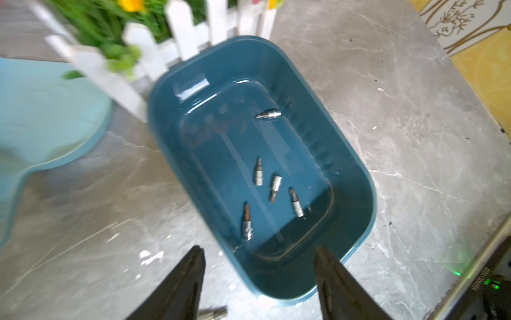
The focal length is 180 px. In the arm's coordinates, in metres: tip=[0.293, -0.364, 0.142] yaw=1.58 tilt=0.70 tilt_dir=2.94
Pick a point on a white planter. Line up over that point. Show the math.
White planter: at (249, 19)
Spot straight below the gripper: (238, 221)
Offset right in the image: about 0.003 m
Offset up in the image: about 0.209 m
Image right, in the arm's axes = (cos(yaw), sin(yaw)) = (cos(1.58), sin(1.58)) = (-0.009, 1.000)
Image up, in the arm's axes = (-sin(yaw), cos(yaw)) = (-1.000, -0.009)
Move = offset right * image right + offset up * image up = 0.003 * (-0.009, 1.000) + 0.209 * (-1.000, -0.009) = (-0.209, 0.001) m
Target = tip + move = (0.293, -0.364) + (-0.209, 0.001) = (0.084, -0.363) m
Length of the move = sqrt((-0.209)^2 + 0.001^2) = 0.209 m
Lined up before the move (within 0.02 m)? 0.209 >= 0.02, so no
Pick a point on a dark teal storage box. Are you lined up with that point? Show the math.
Dark teal storage box: at (242, 79)
Spot straight below the gripper: (238, 221)
Offset right in the image: about 0.002 m
Offset up in the image: about 0.184 m
Image right, in the arm's axes = (cos(yaw), sin(yaw)) = (cos(1.58), sin(1.58)) = (-0.009, 1.000)
Image up, in the arm's axes = (-sin(yaw), cos(yaw)) = (-1.000, -0.009)
Move = offset right * image right + offset up * image up = 0.002 * (-0.009, 1.000) + 0.184 * (-1.000, -0.009) = (-0.184, 0.000) m
Target = tip + move = (0.293, -0.364) + (-0.184, 0.000) = (0.109, -0.364) m
Length of the move = sqrt((-0.184)^2 + 0.000^2) = 0.184 m
Lined up (within 0.02 m)? 0.184 >= 0.02, so no
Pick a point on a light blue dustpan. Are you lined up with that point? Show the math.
Light blue dustpan: at (56, 114)
Spot straight below the gripper: (238, 221)
Offset right in the image: about -0.220 m
Offset up in the image: about 0.120 m
Image right, in the arm's axes = (cos(yaw), sin(yaw)) = (cos(1.58), sin(1.58)) = (-0.009, 1.000)
Image up, in the arm's axes = (-sin(yaw), cos(yaw)) = (-1.000, -0.009)
Move = offset right * image right + offset up * image up = -0.220 * (-0.009, 1.000) + 0.120 * (-1.000, -0.009) = (-0.118, -0.221) m
Target = tip + move = (0.293, -0.364) + (-0.118, -0.221) = (0.175, -0.585) m
Length of the move = sqrt((-0.118)^2 + (-0.221)^2) = 0.251 m
Lined up (within 0.02 m)? 0.251 >= 0.02, so no
